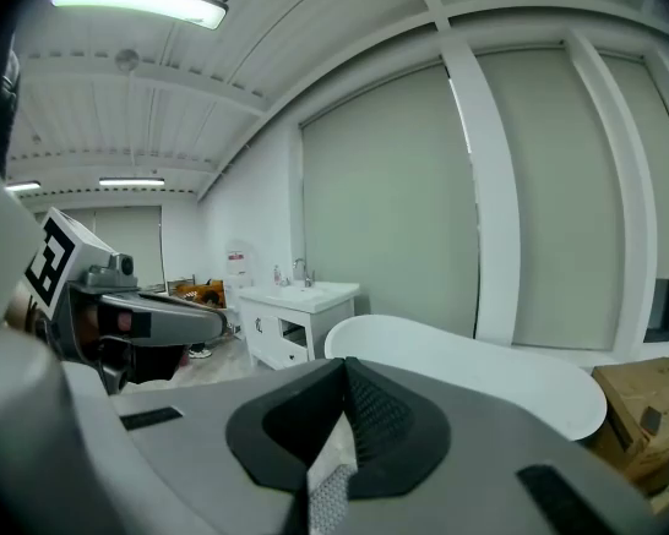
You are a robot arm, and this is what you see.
Prompt: how much farther is the surface at (336, 121) compared to the surface at (500, 244)
1. 105 cm
2. 75 cm
Response: 2. 75 cm

Prompt: Compute the depth difference, the surface at (233, 356) minus the surface at (377, 328).
1. 73 cm
2. 111 cm
3. 167 cm
Response: 1. 73 cm

Prompt: Please verify whether the lens is less than 90 cm from the surface at (390, 104).
1. Yes
2. No
Response: 2. No

Prompt: Depth of the surface at (289, 240) from the viewer?
1. 182 cm
2. 264 cm
3. 125 cm
4. 86 cm
Response: 1. 182 cm

